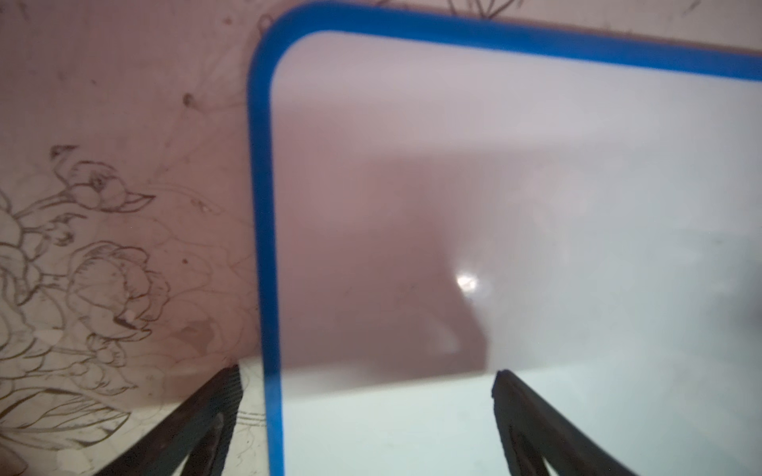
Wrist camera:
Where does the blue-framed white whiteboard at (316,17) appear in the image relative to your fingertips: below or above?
above

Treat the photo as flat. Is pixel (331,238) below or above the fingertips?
above

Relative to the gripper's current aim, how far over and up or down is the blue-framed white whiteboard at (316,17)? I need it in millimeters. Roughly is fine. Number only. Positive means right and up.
[-13, +103]

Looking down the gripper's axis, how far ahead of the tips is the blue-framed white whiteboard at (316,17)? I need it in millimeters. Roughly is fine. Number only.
20

